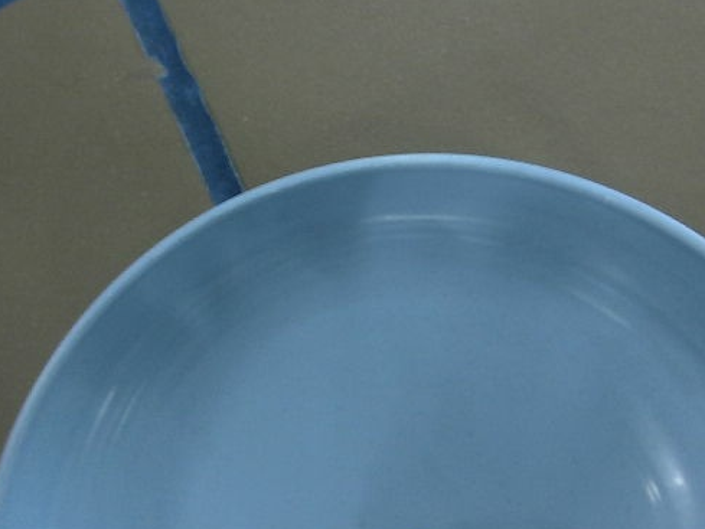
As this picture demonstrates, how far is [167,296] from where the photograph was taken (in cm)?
15.9

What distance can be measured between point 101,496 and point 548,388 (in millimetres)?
112

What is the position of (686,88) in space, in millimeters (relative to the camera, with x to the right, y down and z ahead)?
(84, -44, 165)

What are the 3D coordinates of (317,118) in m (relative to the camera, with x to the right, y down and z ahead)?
(-0.009, -0.039, 0.177)

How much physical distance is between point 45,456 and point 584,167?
0.148 meters

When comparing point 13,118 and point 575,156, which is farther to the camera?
point 13,118

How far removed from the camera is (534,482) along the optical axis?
16.0cm

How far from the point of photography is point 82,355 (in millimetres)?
155

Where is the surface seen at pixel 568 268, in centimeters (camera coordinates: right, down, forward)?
(5.1, 0.1, 15.8)

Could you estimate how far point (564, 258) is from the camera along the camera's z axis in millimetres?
157

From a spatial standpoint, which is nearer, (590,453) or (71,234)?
(590,453)

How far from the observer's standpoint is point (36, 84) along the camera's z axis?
0.619 feet

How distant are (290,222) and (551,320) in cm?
6.7

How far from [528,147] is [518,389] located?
0.200 ft

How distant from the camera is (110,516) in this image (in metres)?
0.166

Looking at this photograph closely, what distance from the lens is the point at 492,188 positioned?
0.487 feet

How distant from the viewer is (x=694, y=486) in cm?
15.4

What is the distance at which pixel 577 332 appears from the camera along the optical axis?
0.160 m

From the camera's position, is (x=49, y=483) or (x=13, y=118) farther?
(x=13, y=118)

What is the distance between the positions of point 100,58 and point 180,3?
0.090 feet
